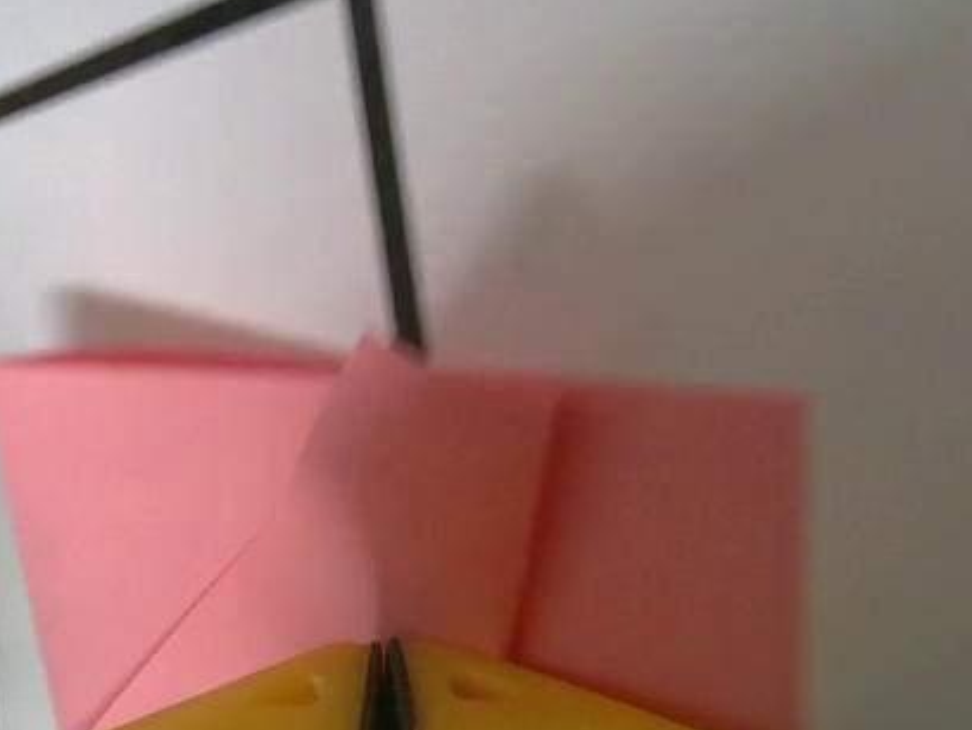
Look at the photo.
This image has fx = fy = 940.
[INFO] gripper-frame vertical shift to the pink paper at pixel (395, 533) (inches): up by 0.6
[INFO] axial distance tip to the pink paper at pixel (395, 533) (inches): 0.2
